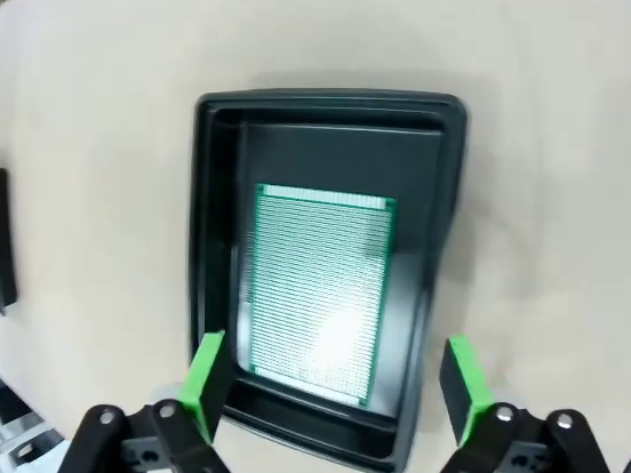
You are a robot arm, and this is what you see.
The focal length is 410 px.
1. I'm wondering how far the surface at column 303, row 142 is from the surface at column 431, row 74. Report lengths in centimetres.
7.6 cm
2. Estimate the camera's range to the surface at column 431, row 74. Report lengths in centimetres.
17.9 cm
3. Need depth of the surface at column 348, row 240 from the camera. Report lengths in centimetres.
21.2 cm
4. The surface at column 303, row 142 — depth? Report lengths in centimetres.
21.5 cm
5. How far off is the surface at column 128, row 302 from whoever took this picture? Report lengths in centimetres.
30.3 cm
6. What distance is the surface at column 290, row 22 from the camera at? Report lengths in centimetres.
20.7 cm
